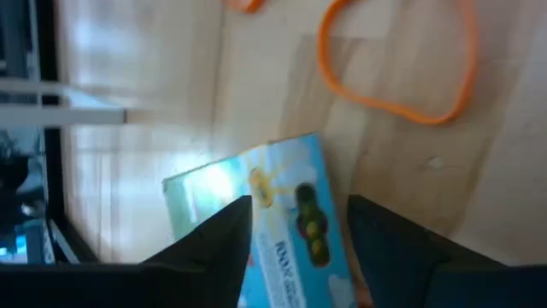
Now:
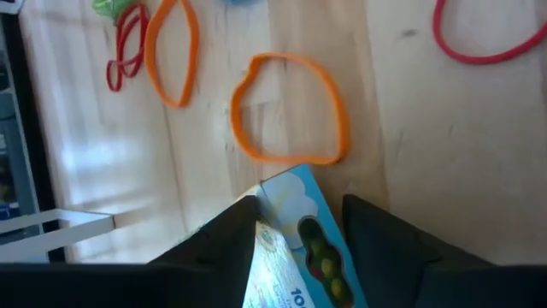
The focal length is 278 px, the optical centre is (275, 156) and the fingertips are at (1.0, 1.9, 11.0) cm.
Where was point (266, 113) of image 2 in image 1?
[358, 50]
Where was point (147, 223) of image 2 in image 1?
[165, 130]
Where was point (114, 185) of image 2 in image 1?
[134, 79]
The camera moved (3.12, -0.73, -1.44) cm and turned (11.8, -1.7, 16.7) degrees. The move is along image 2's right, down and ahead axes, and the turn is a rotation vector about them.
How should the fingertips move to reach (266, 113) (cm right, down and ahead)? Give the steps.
Same point in image 1: (358, 50)
Lens distortion: small
Without the rotation = (358, 50) rotated by (-11.8, 1.7, -16.7) degrees = (337, 91)
Parallax in x = 337 - 266 = 71 px
Pixels from centre = 337 - 275 = 62 px
Depth = (focal length * move right - pixels from centre * move ahead) / parallax = (278 * 3.12 - 62 * (-1.44)) / 71 = (867.36 - (-89.28)) / 71 = 956.64 / 71 = 13.5 cm
Right of the camera = (x - centre x) * depth / focal length = (266 - 275) * 13.5 / 278 = -0.4 cm
Down from the camera = (y - centre y) * depth / focal length = (113 - 156) * 13.5 / 278 = -2.1 cm
Offset = (right, down, depth) - fingertips = (-0.4, -2.1, 13.5) - (1.0, 1.9, 11.0) = (-1.4, -4.0, 2.5) cm
Would closing now pinch that exact spot? no
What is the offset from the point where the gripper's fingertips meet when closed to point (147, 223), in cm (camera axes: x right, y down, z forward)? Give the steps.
Same point in image 1: (165, 130)
Lens distortion: small
Without the rotation = (165, 130) rotated by (-11.8, 1.7, -16.7) degrees = (178, 218)
Parallax in x = 178 - 147 = 31 px
Pixels from centre = 178 - 275 = -97 px
Depth = (focal length * move right - pixels from centre * move ahead) / parallax = (278 * 3.12 - (-97) * (-1.44)) / 31 = (867.36 - 139.68) / 31 = 727.68 / 31 = 23.5 cm
Right of the camera: about -11.0 cm
Down from the camera: about 5.7 cm
Offset = (right, down, depth) - fingertips = (-11.0, 5.7, 23.5) - (1.0, 1.9, 11.0) = (-12.0, 3.8, 12.5) cm
Would closing now pinch that exact spot? no
